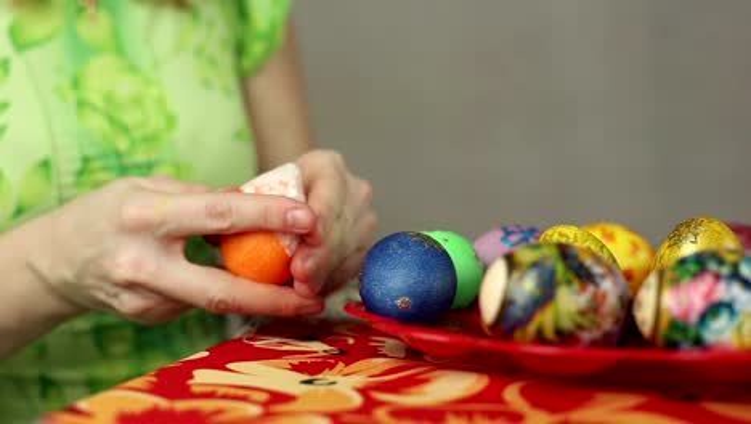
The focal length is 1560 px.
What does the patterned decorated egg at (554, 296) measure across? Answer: roughly 38 mm
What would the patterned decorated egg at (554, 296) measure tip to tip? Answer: roughly 56 mm
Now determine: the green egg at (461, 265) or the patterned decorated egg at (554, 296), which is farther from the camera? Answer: the green egg
